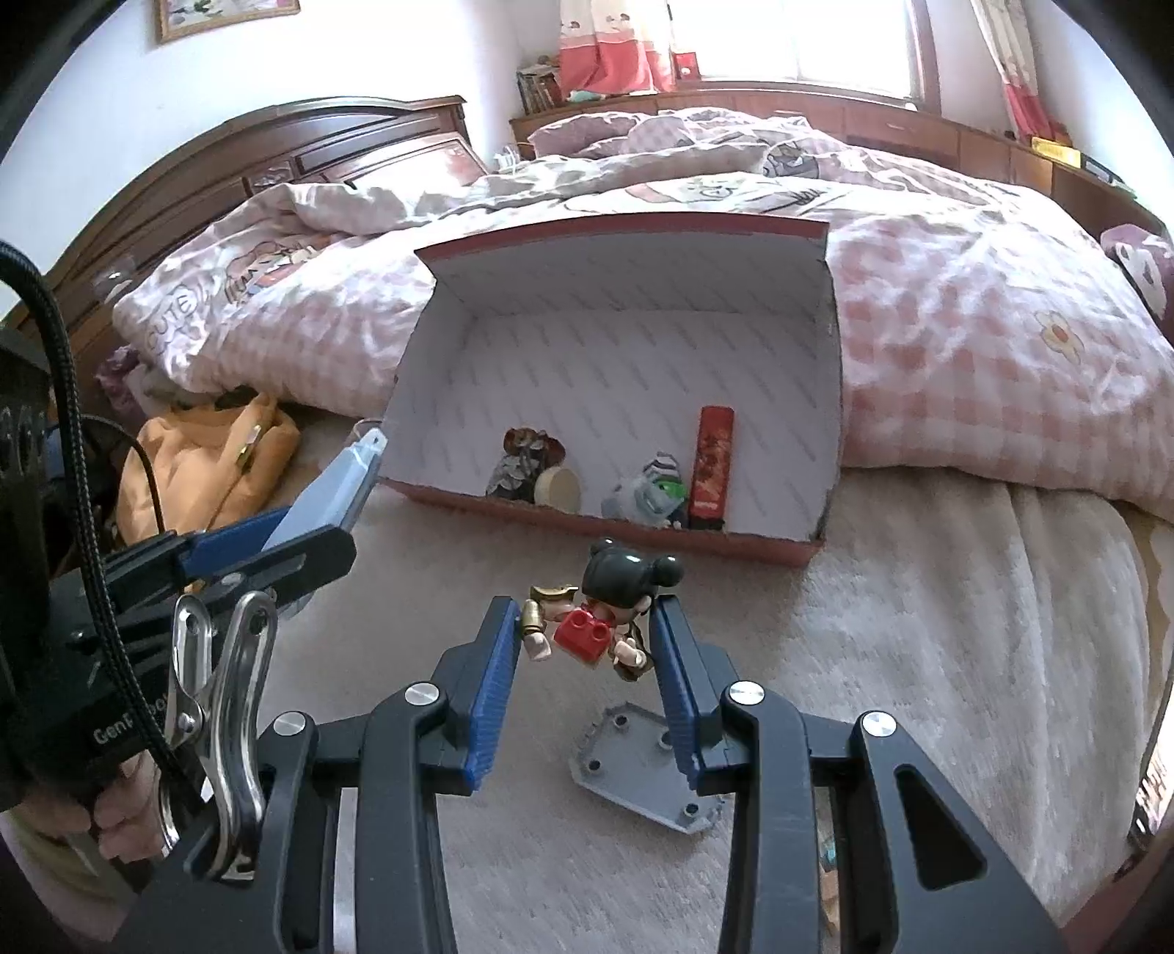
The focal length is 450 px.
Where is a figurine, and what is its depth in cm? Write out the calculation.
Pixel: (617, 591)
Edges: (583, 662), (616, 542)
Span in the image = √((616 - 583)² + (662 - 542)²) = 124 px
True span ≈ 3.3 cm
Depth = focal length · true span / span in the image = 450 · 3.3 / 124 = 12.0 cm
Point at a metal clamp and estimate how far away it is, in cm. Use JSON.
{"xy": [221, 693], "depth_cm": 5.8}
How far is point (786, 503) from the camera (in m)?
0.233
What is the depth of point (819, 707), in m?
0.167
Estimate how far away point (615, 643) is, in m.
0.112
